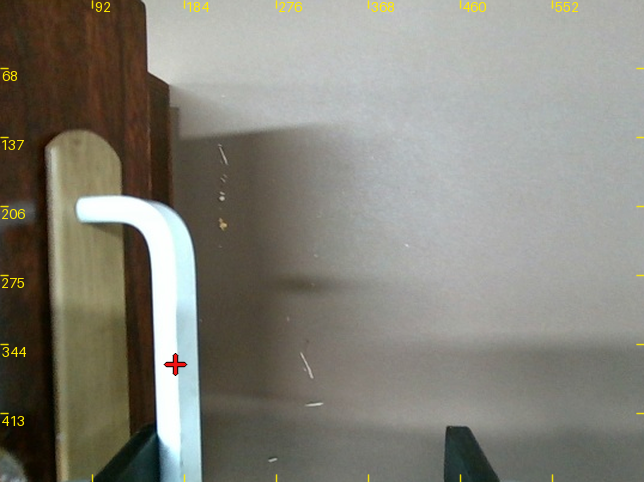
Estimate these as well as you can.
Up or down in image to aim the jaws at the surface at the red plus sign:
Up.
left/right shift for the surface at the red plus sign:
Left by 3.7 cm.
